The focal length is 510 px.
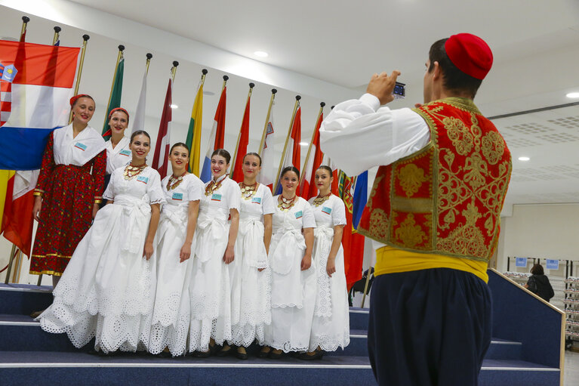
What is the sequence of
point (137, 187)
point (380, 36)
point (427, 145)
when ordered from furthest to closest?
point (380, 36) > point (137, 187) > point (427, 145)

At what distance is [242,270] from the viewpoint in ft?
14.0

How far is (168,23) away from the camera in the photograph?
5.80 metres

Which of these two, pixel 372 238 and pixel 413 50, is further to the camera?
pixel 413 50

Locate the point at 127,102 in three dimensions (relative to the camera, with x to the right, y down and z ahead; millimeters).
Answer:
(-2659, -1491, 8359)

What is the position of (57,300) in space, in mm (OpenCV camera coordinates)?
(-1628, 753, 3568)

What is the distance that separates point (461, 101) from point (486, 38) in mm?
4610

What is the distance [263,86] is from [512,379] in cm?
459

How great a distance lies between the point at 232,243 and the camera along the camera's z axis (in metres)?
4.11

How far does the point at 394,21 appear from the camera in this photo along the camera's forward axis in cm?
529

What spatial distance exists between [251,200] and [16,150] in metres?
1.96

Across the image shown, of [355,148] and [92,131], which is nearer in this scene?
[355,148]

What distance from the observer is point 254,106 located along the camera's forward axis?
26.1 feet

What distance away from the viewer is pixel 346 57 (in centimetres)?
631

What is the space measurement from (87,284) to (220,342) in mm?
1125

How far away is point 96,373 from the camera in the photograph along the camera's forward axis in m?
3.25

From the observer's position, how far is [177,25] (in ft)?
19.1

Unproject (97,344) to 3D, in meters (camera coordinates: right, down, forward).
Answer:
(-1.36, 1.07, 3.59)

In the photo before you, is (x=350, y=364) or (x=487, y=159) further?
(x=350, y=364)

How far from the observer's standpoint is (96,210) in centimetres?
400

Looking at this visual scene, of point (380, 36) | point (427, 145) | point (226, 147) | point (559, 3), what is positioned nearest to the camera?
point (427, 145)

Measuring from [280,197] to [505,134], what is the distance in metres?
5.02

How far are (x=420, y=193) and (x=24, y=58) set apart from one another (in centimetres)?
422
